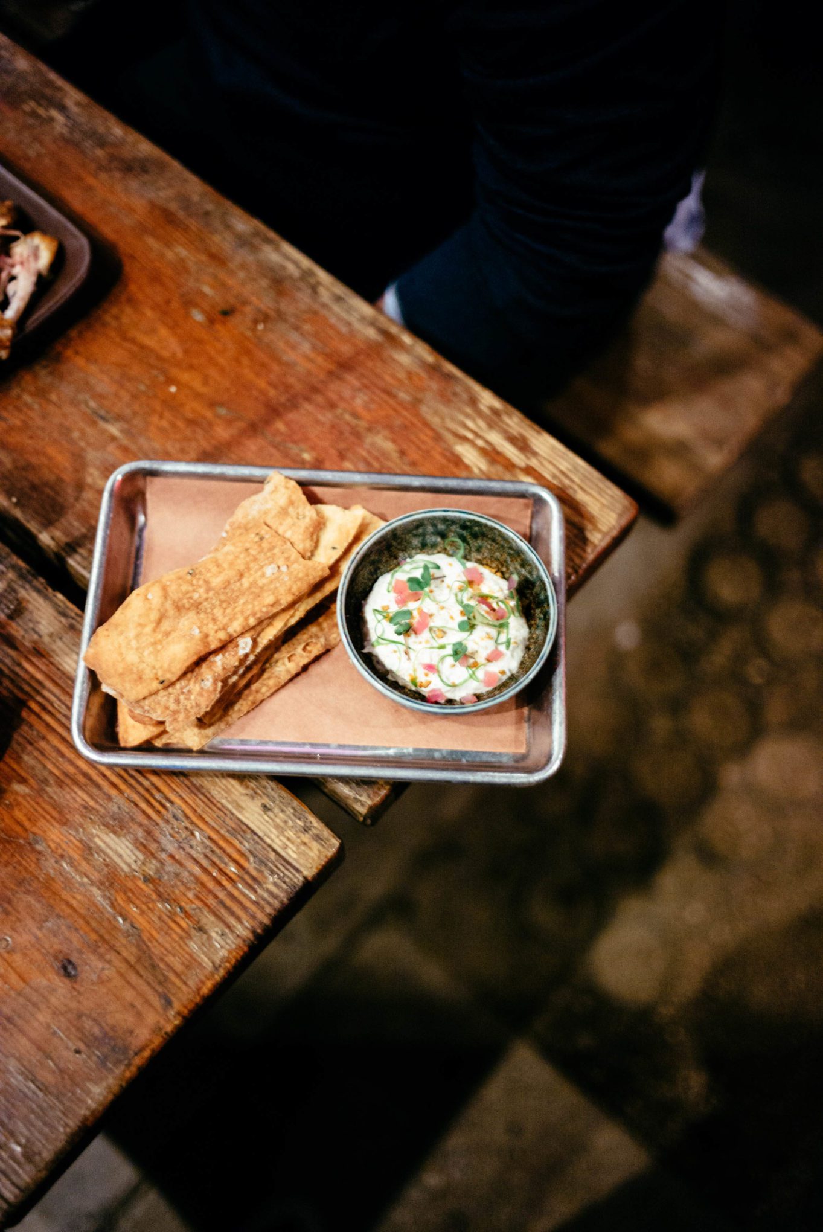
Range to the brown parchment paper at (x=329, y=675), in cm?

44.5 centimetres

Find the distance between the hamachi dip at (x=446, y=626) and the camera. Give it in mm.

430 millimetres

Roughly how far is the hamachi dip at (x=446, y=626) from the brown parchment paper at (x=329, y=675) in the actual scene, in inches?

2.6 inches

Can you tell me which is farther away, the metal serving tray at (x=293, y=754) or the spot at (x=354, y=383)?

the spot at (x=354, y=383)

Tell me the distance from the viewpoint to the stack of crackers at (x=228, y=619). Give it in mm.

417 millimetres

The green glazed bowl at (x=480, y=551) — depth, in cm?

44.7 centimetres

